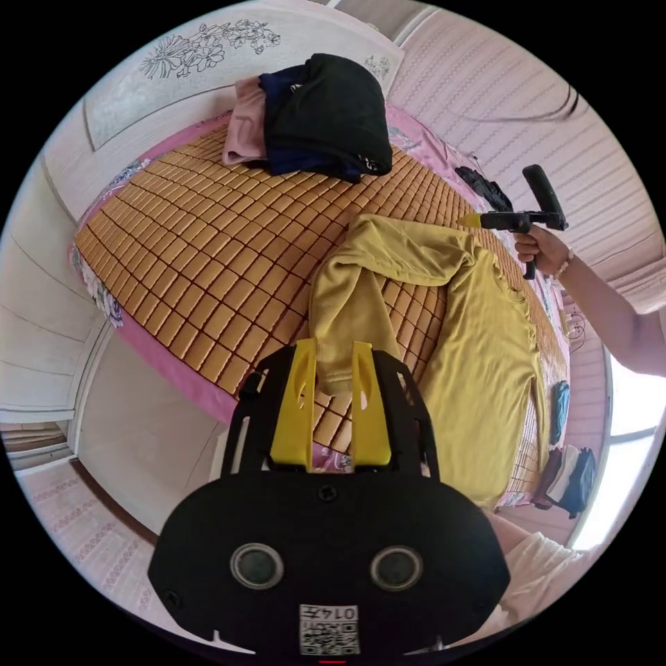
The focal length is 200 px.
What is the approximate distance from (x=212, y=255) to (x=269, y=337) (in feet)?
0.55

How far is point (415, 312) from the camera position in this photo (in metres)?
0.36

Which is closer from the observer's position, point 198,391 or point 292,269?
point 198,391

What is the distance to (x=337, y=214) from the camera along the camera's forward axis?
1.167 ft

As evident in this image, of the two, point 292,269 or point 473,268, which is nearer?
point 292,269

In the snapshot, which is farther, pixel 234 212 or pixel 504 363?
pixel 504 363

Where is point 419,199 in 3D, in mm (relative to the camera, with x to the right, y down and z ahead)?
(254, -426, 477)

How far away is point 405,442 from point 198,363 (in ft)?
0.88

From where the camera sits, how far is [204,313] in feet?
0.80

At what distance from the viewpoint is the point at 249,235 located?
0.29 m

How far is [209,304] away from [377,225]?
0.35 metres

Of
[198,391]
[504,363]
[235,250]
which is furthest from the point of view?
[504,363]

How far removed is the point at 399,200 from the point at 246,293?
18.69 inches

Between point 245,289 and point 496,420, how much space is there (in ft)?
2.12

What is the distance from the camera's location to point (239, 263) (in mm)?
273

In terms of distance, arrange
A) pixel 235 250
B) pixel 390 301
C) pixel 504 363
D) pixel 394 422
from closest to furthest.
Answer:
pixel 394 422
pixel 235 250
pixel 390 301
pixel 504 363

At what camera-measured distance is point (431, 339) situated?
1.184 ft

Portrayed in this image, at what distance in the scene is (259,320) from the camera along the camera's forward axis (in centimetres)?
26.7

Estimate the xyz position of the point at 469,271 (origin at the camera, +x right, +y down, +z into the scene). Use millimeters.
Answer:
(346, -176, 423)

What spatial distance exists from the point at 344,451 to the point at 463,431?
274mm

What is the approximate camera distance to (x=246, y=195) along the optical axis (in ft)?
0.98

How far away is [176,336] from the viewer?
0.22 metres

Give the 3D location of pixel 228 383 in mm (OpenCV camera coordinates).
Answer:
(-146, 60, 238)
